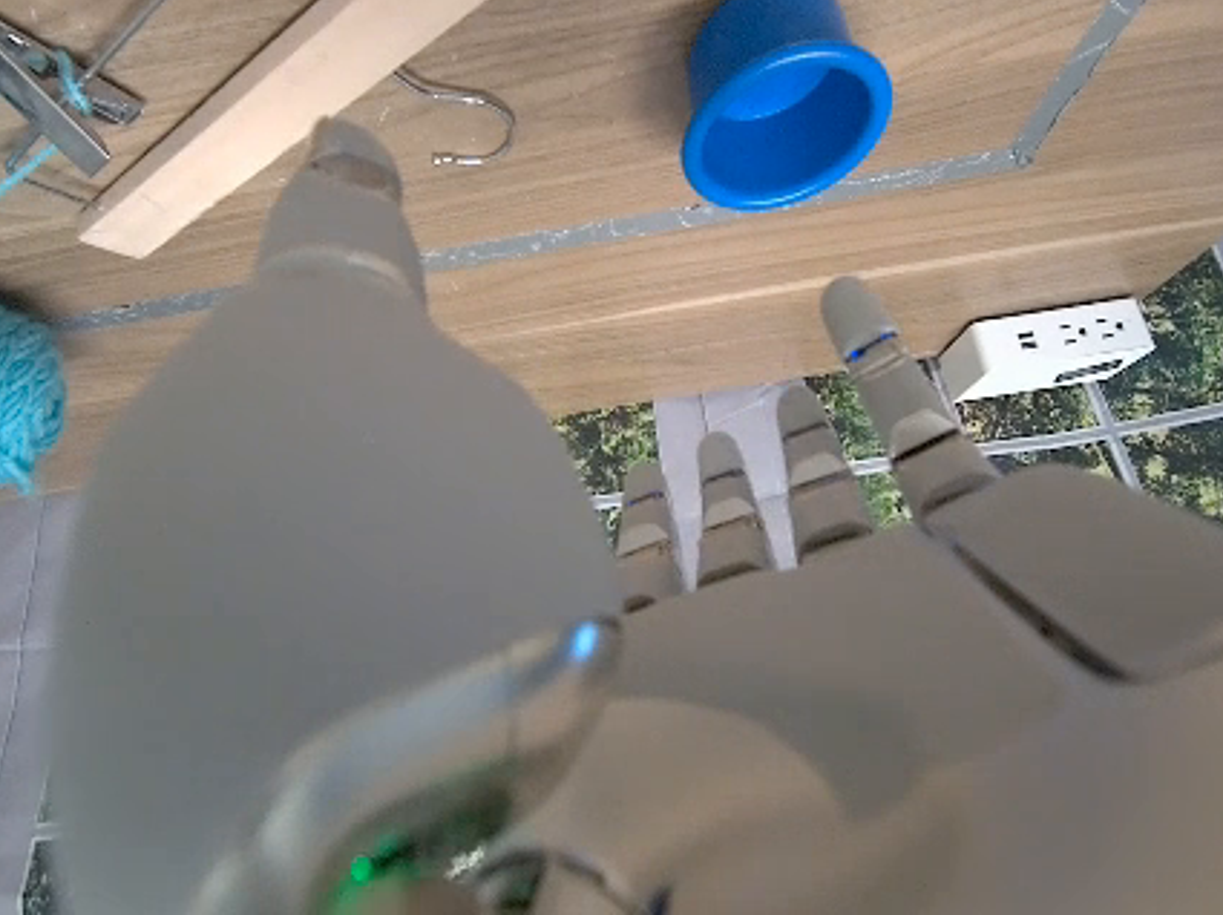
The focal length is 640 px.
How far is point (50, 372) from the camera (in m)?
0.340
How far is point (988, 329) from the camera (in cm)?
54.2
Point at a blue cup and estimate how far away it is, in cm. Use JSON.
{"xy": [772, 18], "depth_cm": 23.2}
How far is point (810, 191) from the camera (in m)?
0.285
